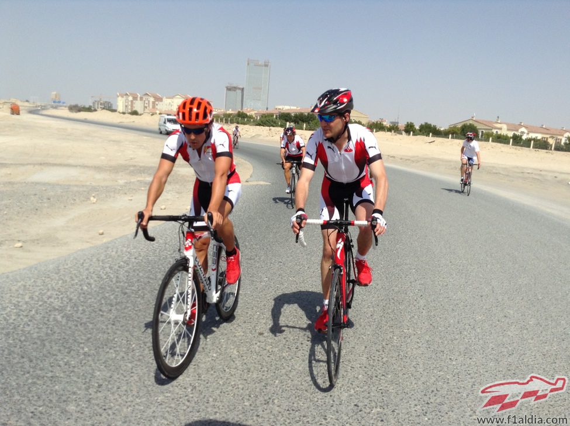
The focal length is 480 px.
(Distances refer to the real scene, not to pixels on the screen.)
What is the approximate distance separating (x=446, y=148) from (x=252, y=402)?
49071mm

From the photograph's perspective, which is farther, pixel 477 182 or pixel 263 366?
pixel 477 182

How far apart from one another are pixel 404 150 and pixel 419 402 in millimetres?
44039

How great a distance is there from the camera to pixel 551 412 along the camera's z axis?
3.29 meters

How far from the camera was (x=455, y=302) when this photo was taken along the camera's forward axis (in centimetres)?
537

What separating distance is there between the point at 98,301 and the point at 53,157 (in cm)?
1915

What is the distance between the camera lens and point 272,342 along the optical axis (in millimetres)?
4188

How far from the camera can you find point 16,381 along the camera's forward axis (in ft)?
10.8

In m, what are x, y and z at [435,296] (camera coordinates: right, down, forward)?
(1.72, 0.95, 5.53)

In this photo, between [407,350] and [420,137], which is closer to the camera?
[407,350]

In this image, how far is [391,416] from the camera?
3.13 meters

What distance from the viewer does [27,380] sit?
10.9 ft

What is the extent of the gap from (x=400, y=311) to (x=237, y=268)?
1.76m

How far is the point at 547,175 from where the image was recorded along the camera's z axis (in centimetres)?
2748

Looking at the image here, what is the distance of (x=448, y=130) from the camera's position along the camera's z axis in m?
64.7

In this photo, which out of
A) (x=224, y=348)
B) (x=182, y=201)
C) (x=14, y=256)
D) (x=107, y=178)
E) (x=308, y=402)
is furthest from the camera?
(x=107, y=178)

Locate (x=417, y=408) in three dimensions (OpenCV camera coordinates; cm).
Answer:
(88, 131, 324)

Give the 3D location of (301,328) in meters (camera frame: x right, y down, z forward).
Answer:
(0.16, 1.08, 4.51)

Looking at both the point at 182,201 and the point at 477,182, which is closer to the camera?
the point at 182,201

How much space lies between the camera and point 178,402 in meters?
3.15

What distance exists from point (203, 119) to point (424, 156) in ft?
124

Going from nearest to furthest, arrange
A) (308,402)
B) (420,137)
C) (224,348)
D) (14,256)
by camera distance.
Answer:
(308,402), (224,348), (14,256), (420,137)

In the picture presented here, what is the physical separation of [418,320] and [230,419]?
2442mm
